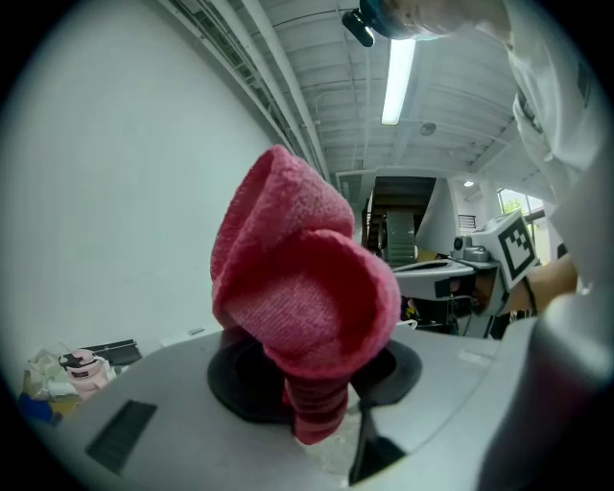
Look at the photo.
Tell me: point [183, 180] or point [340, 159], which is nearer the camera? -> It looks like point [183, 180] is nearer.
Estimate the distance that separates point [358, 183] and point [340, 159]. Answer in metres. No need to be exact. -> Around 0.8 m.
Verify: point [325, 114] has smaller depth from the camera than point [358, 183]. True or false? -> True.
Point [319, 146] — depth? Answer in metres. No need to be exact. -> It's 1.8 m away.
